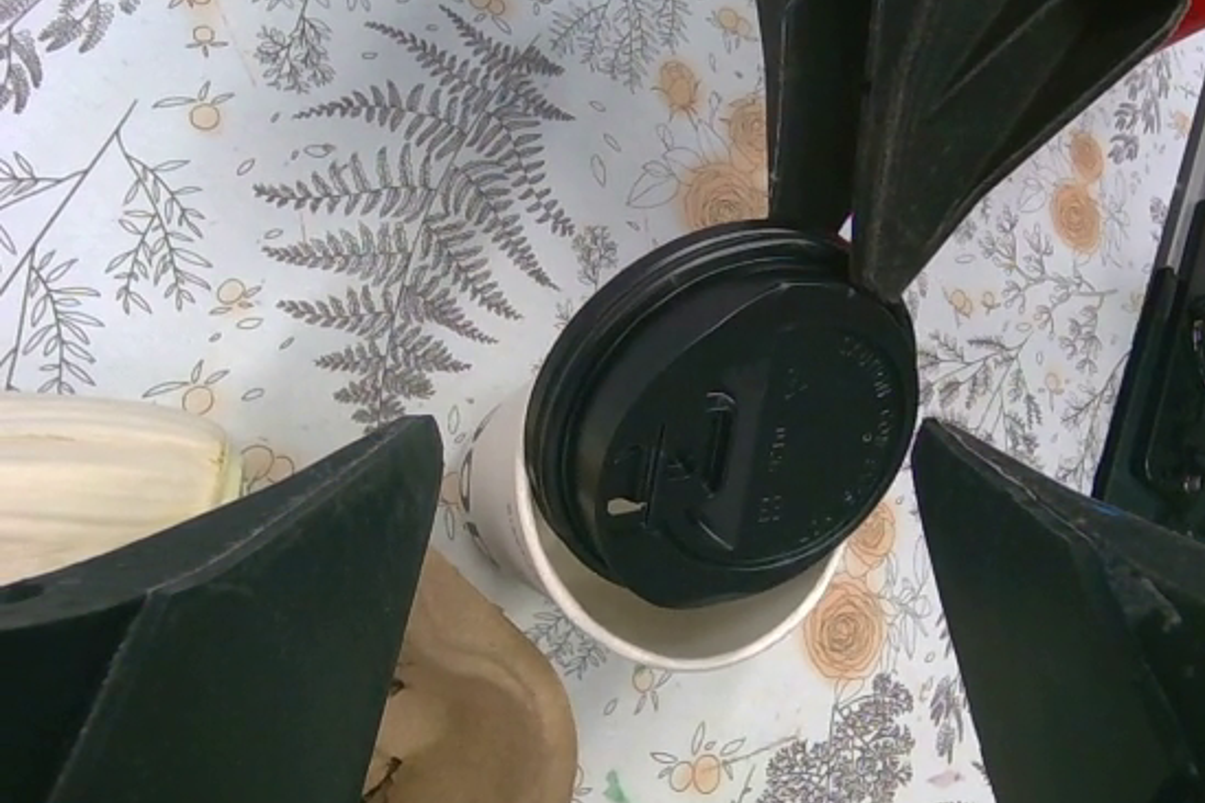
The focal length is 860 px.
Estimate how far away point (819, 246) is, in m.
0.170
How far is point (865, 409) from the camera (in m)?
0.182
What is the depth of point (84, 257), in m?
0.242
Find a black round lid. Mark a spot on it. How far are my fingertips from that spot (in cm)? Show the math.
Where the fingertips would meet: at (677, 439), depth ≈ 14.9 cm
Black round lid: at (725, 409), depth ≈ 16.8 cm
Ahead = object depth - fingertip depth = 16.8 - 14.9 = 1.9 cm
Right of the fingertips ≈ 0.9 cm
Down from the fingertips ≈ -0.3 cm
Total distance = √(ahead² + right² + down²) = √(1.9² + 0.9² + (-0.3)²) = 2.1 cm
